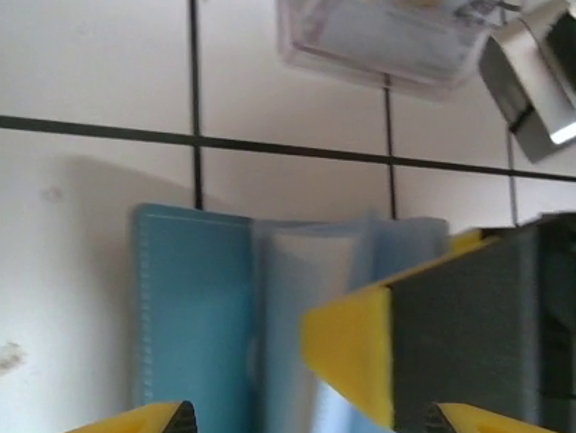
Q: Tell me by how much point (7, 4) is farther from the camera than point (569, 373).
A: It's 45 mm farther away.
Q: What distance separates point (435, 233) from the camera?
A: About 200 mm.
Q: Find the distance between point (473, 122) and the camera.
A: Roughly 301 mm from the viewpoint.
Q: depth of point (462, 81)
A: 278 mm or so.
Q: Depth to point (306, 344), please.
A: Roughly 160 mm from the viewpoint.
Q: Can you tell how far point (548, 24) is from the camera?
A: The depth is 155 mm.
Q: What's the length of the vector from point (548, 24) to point (435, 233)?
A: It comes to 78 mm.
Q: What is the Euclidean distance between point (7, 4) and point (473, 122)?
A: approx 227 mm
